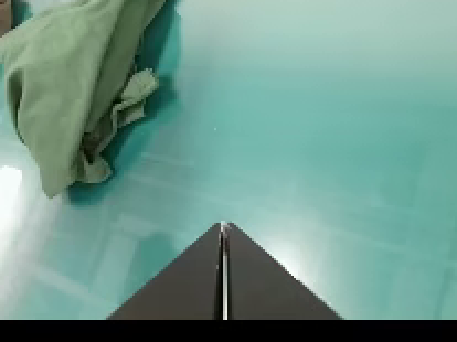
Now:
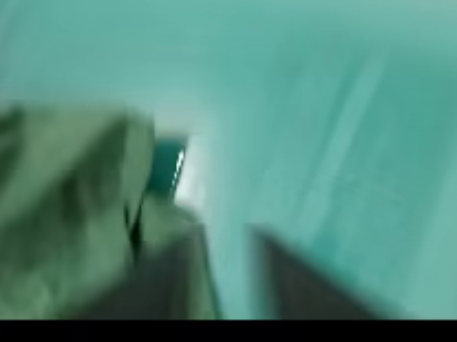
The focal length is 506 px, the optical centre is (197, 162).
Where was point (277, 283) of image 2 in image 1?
on the gripper
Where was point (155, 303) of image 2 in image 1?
on the gripper
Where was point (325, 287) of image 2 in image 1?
on the gripper
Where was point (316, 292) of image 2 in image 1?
on the gripper
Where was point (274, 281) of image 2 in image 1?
on the gripper
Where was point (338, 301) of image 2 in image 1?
on the gripper
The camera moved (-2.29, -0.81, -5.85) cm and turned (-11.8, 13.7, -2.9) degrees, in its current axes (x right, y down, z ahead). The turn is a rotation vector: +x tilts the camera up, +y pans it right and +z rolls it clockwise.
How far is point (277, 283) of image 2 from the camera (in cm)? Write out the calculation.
Match in image 1: it moves with the camera, so can't triangulate
Depth ≈ 12.5 cm
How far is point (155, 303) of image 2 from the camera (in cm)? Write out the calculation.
Match in image 1: it moves with the camera, so can't triangulate
Depth ≈ 11.1 cm
